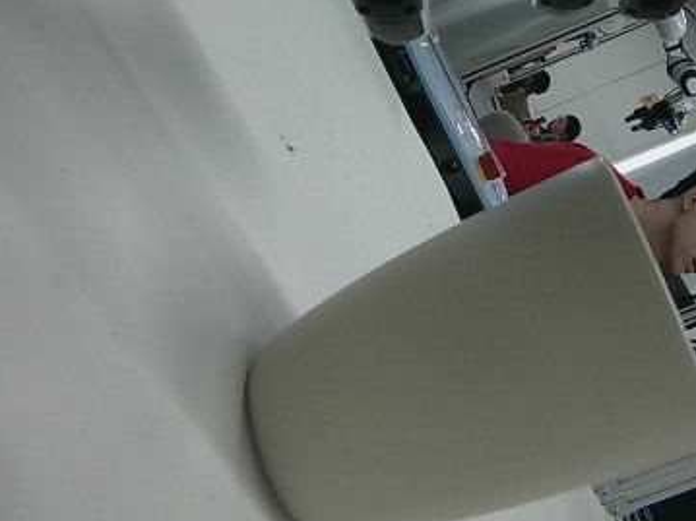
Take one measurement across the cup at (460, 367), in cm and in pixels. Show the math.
Real span ≈ 6.5 cm
Endpoints: (412, 249), (517, 503)
Span in the image = √((517 − 412)² + (503 − 249)²) = 275 px
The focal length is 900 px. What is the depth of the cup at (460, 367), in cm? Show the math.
Depth = focal length × real span / span in the image = 900 × 6.5 / 275 = 21.3 cm
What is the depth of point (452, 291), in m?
0.20
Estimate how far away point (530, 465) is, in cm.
19.9
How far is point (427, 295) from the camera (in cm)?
20.8
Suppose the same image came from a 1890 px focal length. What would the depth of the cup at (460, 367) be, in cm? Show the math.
Depth = focal length × real span / span in the image = 1890 × 6.5 / 275 = 44.7 cm
